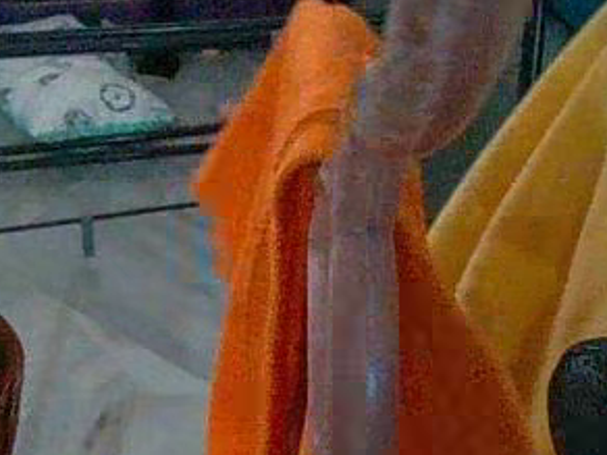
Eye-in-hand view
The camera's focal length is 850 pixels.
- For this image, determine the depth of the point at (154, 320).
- I'd say 104.3 centimeters.
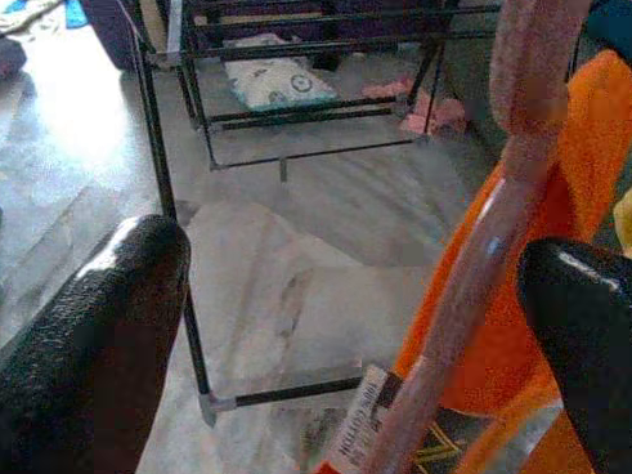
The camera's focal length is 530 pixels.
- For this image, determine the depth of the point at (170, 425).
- I'd say 79.8 centimeters.
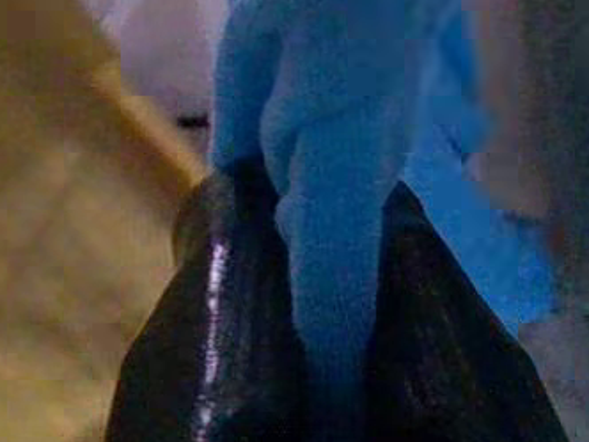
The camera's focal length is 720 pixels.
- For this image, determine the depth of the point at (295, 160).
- I'd say 6.7 centimeters.
